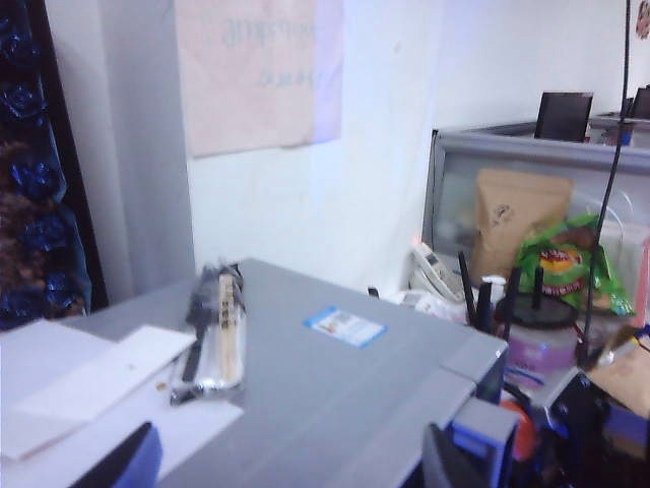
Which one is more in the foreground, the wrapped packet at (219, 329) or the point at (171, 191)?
wrapped packet at (219, 329)
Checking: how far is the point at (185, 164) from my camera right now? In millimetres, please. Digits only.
575
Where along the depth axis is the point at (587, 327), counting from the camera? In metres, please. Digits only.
0.758
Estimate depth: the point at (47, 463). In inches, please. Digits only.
9.8
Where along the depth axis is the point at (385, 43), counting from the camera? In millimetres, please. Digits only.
812
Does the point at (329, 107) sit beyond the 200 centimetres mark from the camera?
nope
